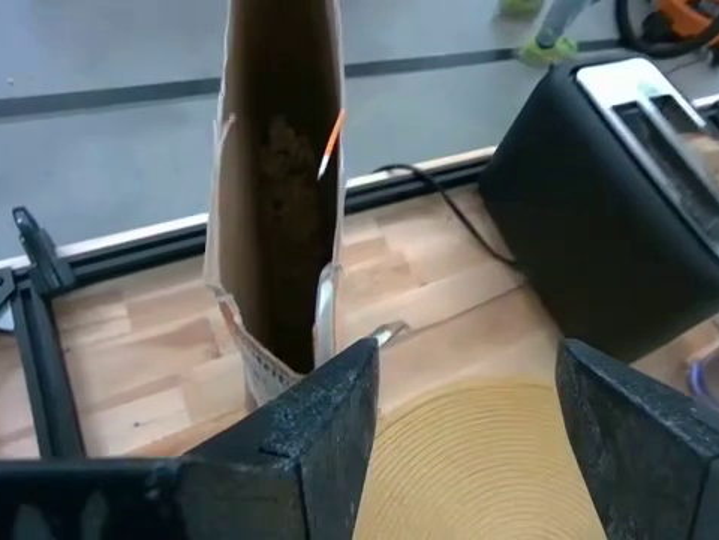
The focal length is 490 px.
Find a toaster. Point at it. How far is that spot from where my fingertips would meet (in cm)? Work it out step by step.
Where the fingertips would meet: at (470, 359), depth: about 11.0 cm
Toaster: at (646, 245), depth: about 36.0 cm
Ahead = object depth - fingertip depth = 36.0 - 11.0 = 25.0 cm
Right of the fingertips: about 15.5 cm
Down from the fingertips: about -4.1 cm
Total distance = sqrt(ahead^2 + right^2 + down^2) = sqrt(25.0^2 + 15.5^2 + (-4.1)^2) = 29.7 cm
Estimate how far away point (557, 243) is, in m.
0.440
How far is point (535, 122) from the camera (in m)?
0.420
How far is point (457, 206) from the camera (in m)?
0.528
